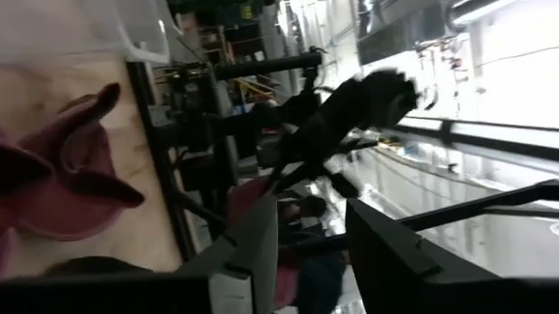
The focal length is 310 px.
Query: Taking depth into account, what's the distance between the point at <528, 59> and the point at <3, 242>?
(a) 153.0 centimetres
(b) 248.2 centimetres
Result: (b)
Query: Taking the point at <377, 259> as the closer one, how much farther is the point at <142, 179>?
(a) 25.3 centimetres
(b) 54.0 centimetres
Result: (b)
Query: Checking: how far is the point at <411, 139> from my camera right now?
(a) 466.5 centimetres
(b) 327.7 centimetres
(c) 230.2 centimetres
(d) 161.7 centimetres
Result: (c)
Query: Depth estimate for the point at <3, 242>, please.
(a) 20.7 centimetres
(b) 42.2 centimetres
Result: (a)
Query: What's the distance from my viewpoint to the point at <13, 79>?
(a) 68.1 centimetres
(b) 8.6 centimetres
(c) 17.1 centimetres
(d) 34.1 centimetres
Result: (d)
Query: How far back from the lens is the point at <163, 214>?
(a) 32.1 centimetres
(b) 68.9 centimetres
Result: (b)
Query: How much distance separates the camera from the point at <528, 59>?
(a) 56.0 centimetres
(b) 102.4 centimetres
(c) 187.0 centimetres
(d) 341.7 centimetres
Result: (c)
